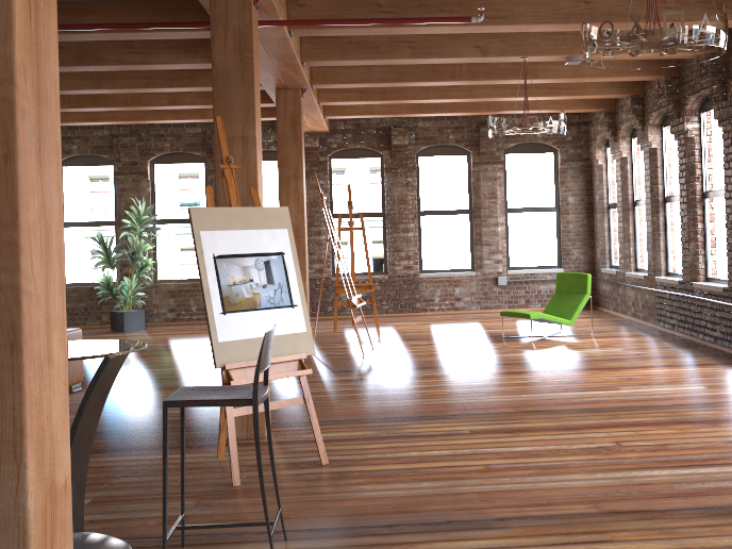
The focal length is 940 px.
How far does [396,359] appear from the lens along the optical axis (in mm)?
10376

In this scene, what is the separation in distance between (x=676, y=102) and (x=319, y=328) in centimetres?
619

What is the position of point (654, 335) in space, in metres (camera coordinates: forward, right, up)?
(11.50, 3.57, -0.76)

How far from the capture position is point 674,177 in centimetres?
1190

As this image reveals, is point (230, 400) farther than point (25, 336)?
Yes

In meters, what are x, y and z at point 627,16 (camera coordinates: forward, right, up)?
(4.81, 1.37, 1.36)

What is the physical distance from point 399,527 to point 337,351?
6824 mm

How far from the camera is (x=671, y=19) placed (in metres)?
4.73

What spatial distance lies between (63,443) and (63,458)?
0.04 metres

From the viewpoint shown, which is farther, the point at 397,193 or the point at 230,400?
the point at 397,193

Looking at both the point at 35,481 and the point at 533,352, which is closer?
the point at 35,481

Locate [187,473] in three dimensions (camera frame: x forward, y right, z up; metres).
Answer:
(5.70, -1.04, -1.17)

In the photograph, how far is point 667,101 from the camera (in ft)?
35.7

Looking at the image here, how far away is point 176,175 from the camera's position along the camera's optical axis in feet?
52.2

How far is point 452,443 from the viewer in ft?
20.2

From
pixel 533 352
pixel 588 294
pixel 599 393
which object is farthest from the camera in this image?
pixel 588 294

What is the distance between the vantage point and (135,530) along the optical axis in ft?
15.3

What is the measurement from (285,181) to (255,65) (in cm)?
436

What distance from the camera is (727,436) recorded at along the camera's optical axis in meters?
5.94

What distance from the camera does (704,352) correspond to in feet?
32.2

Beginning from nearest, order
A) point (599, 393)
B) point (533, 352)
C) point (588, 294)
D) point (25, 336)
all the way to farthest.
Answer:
1. point (25, 336)
2. point (599, 393)
3. point (533, 352)
4. point (588, 294)

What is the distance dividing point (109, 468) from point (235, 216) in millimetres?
1720

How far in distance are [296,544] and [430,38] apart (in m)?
6.26
